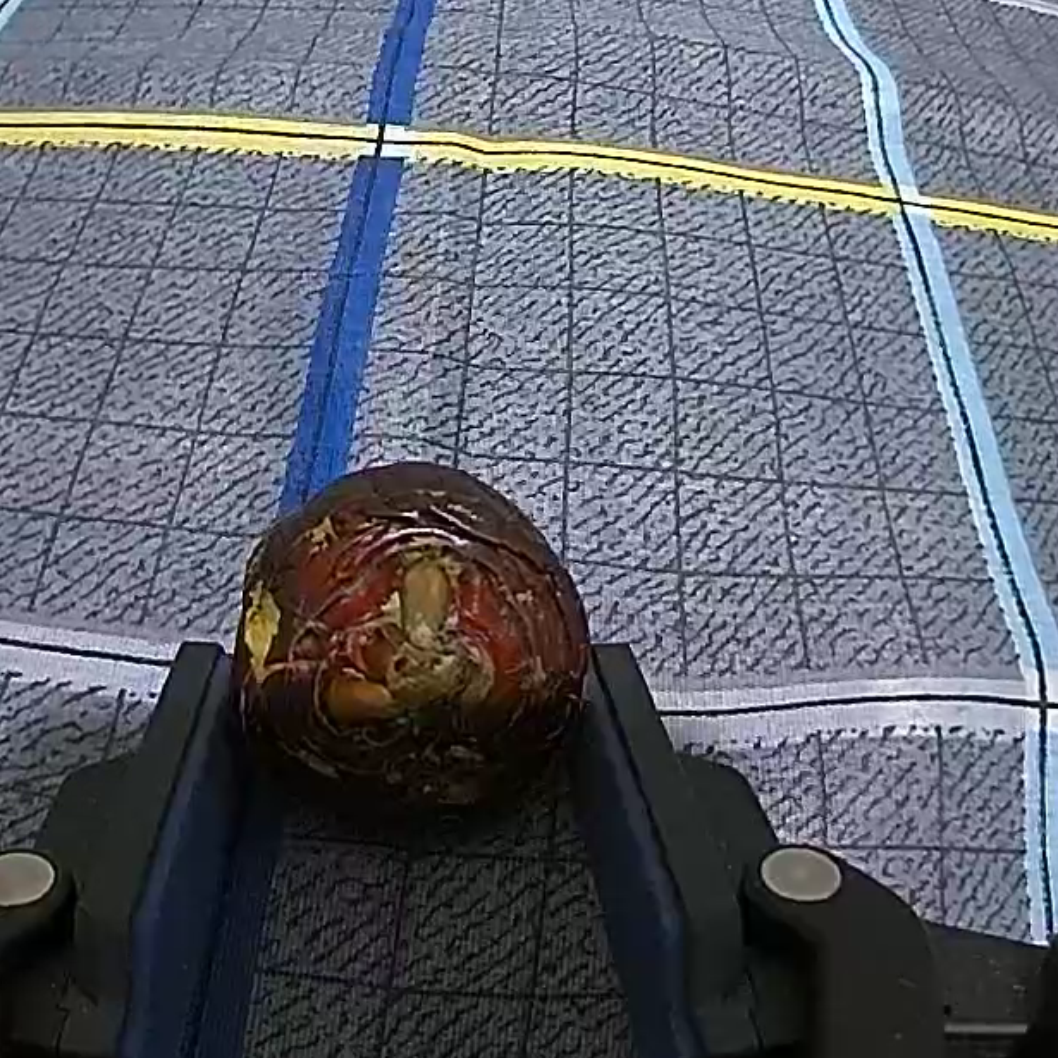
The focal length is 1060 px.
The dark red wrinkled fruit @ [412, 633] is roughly 3.7 cm across.
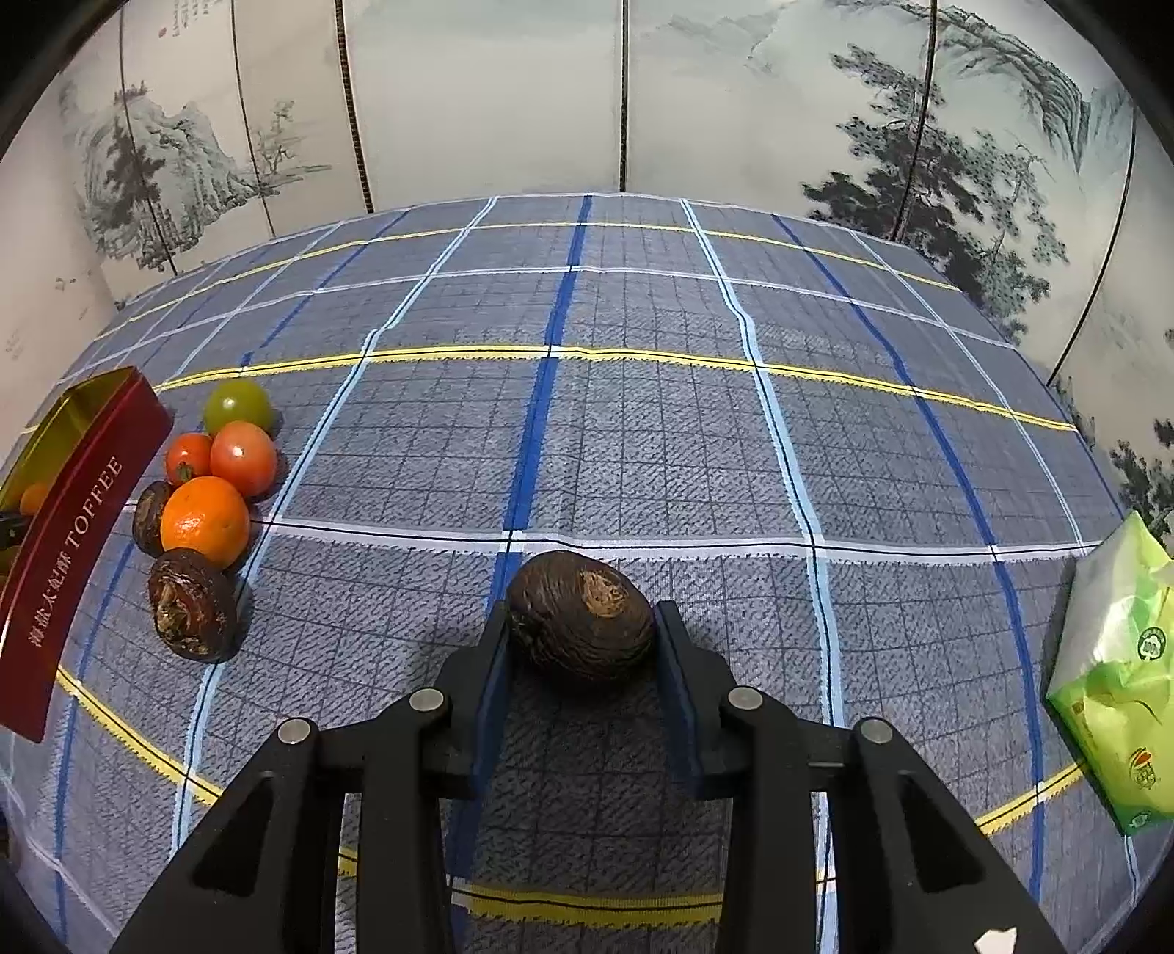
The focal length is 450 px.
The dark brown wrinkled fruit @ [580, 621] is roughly 3.8 cm across.
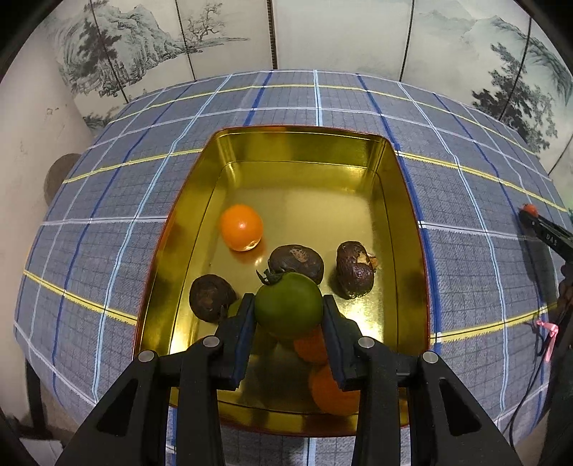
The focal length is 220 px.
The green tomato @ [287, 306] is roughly 3.5 cm across.
